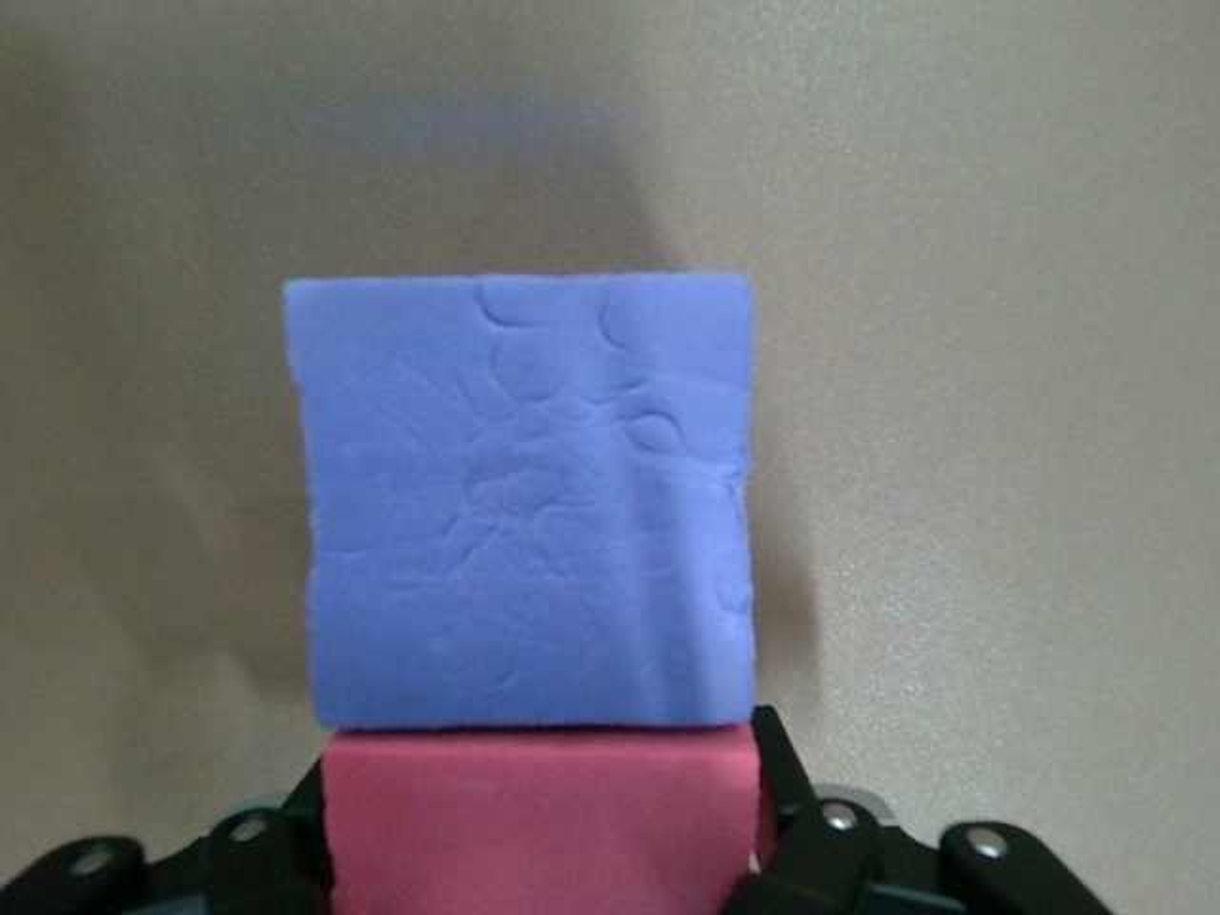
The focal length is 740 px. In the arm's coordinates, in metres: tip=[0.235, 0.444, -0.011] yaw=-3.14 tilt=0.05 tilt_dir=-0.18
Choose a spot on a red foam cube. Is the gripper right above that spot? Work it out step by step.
Red foam cube: at (542, 822)
Spot straight below the gripper: (566, 728)
Error right in the picture ≈ 0.004 m
Error up in the picture ≈ 0.018 m, ignoring height (the point only appears below the landing spot because of the viewpoint)
Picture right, in the arm's axes = (cos(yaw), sin(yaw)) = (cos(-3.14), sin(-3.14)) = (-1.000, -0.002)
Picture up, in the arm's axes = (-sin(yaw), cos(yaw)) = (0.002, -1.000)
Move = error right * picture right + error up * picture up = 0.004 * (-1.000, -0.002) + 0.018 * (0.002, -1.000) = (-0.004, -0.018) m
Goal = tip + move = (0.235, 0.444) + (-0.004, -0.018) = (0.231, 0.426) m
Length of the move = sqrt((-0.004)^2 + (-0.018)^2) = 0.018 m
Lined up (within 0.02 m)? 0.018 < 0.02, so yes
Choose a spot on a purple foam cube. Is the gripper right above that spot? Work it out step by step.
Purple foam cube: at (527, 506)
Spot straight below the gripper: (566, 728)
Error right in the picture ≈ 0.003 m
Error up in the picture ≈ 0.061 m
Picture right, in the arm's axes = (cos(yaw), sin(yaw)) = (cos(-3.14), sin(-3.14)) = (-1.000, -0.002)
Picture up, in the arm's axes = (-sin(yaw), cos(yaw)) = (0.002, -1.000)
Move = error right * picture right + error up * picture up = 0.003 * (-1.000, -0.002) + 0.061 * (0.002, -1.000) = (-0.003, -0.061) m
Goal = tip + move = (0.235, 0.444) + (-0.003, -0.061) = (0.232, 0.383) m
Length of the move = sqrt((-0.003)^2 + (-0.061)^2) = 0.061 m
Lined up (within 0.02 m)? 0.061 >= 0.02, so no
